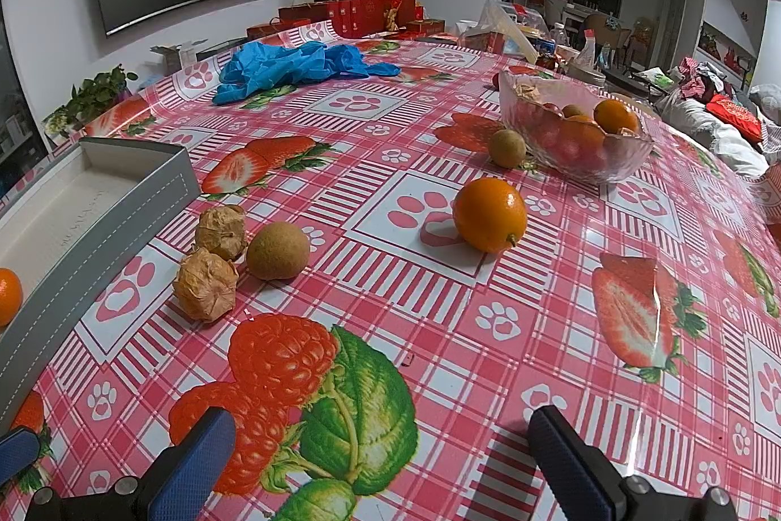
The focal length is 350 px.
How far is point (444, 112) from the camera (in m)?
0.259
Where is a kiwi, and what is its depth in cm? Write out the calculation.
Location: (277, 253)
Endpoints: (278, 221), (278, 278)
Span in pixels = 278 − 221 = 57 px
True span ≈ 2.4 cm
Depth = focal length × true span / span in pixels = 350 × 2.4 / 57 = 14.7 cm
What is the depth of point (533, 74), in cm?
36.2
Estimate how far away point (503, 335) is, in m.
0.133
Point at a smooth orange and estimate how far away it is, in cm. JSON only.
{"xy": [614, 115], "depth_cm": 18.6}
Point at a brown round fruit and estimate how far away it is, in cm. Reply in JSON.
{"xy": [507, 148], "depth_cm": 19.3}
